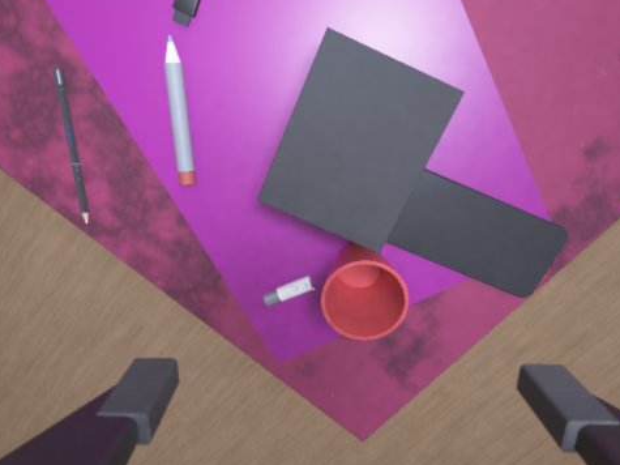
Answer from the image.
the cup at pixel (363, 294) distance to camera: 40.5 centimeters
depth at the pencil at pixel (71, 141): 38.9 centimeters
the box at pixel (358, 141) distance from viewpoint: 32.4 centimeters
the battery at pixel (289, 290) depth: 41.1 centimeters
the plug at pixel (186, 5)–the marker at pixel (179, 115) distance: 8.8 centimeters
